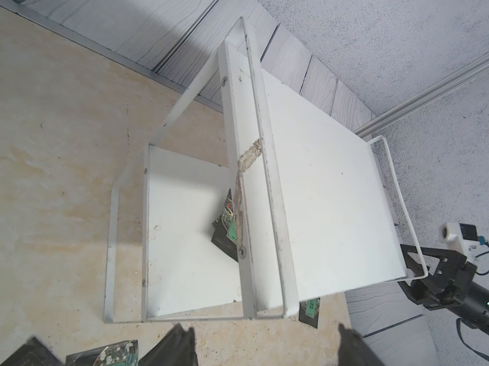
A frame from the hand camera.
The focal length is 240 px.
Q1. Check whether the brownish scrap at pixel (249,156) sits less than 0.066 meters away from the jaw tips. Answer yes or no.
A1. No

